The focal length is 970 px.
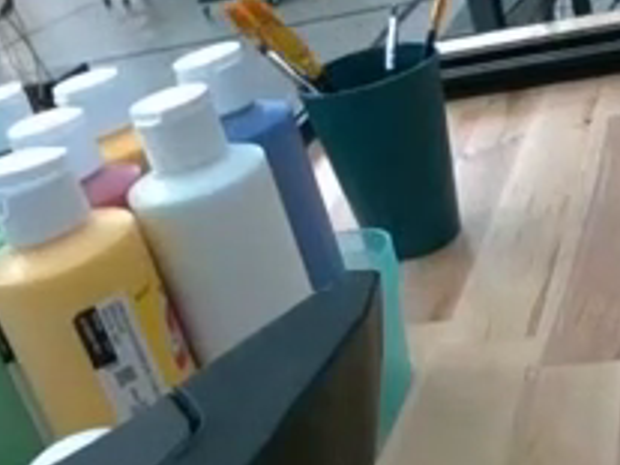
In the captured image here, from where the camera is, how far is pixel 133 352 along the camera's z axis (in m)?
0.300

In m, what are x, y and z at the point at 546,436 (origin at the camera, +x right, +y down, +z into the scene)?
(0.084, 0.072, 0.337)

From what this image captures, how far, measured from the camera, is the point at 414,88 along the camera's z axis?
46.6 centimetres

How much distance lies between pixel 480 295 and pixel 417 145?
8.7 centimetres

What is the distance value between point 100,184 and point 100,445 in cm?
26.4

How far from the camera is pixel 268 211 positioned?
1.060 feet

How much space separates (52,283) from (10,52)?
381.2cm

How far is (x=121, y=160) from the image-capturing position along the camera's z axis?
0.345 meters

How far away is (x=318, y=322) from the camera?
9.2cm

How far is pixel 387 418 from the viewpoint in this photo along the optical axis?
1.229ft

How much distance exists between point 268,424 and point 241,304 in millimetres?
250

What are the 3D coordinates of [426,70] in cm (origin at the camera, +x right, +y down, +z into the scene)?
(5.8, -7.9, 46.6)

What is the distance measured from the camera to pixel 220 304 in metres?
0.320

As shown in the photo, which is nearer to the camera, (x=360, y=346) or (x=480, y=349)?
(x=360, y=346)

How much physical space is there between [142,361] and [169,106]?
0.260 ft

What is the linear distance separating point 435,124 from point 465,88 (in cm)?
21.8

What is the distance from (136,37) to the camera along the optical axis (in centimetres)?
391.4

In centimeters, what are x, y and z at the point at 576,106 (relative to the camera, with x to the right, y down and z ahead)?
(16.7, -7.9, 58.8)

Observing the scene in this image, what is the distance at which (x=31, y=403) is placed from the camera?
0.320 meters
